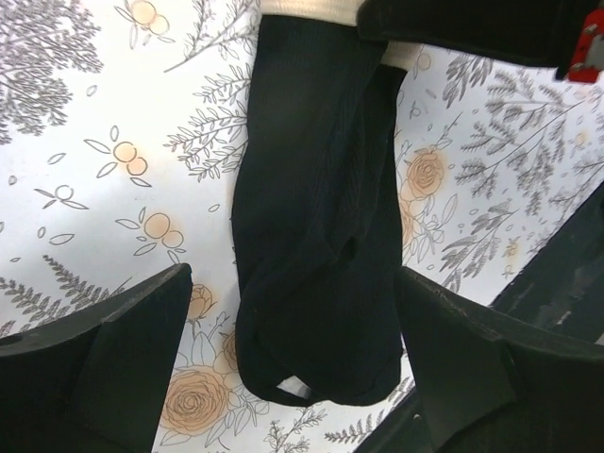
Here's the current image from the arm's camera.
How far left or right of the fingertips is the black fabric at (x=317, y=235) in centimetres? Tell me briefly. About 1.1 cm to the right.
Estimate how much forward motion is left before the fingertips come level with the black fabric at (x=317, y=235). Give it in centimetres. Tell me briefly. The black fabric at (x=317, y=235): 1.9 cm.
